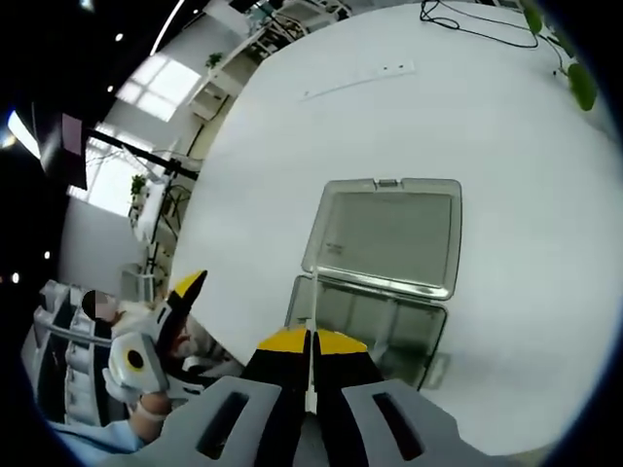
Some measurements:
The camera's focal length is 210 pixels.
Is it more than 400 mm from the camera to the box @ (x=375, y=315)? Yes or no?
no

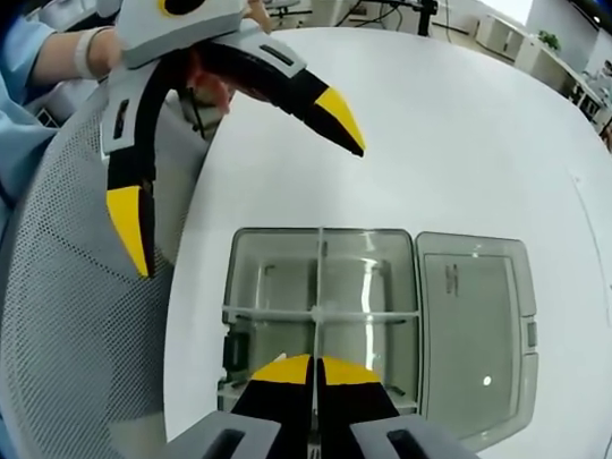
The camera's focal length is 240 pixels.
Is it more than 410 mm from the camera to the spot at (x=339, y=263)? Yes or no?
no

